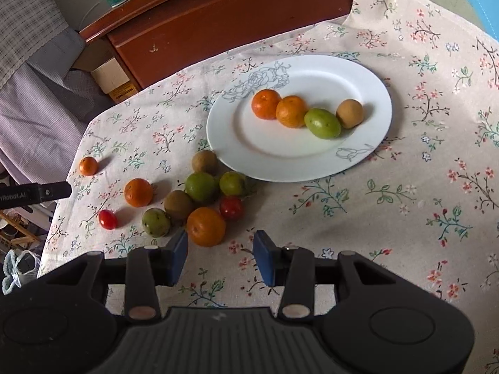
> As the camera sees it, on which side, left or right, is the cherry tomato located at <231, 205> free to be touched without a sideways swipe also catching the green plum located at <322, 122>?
left
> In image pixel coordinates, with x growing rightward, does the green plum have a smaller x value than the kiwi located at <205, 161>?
no
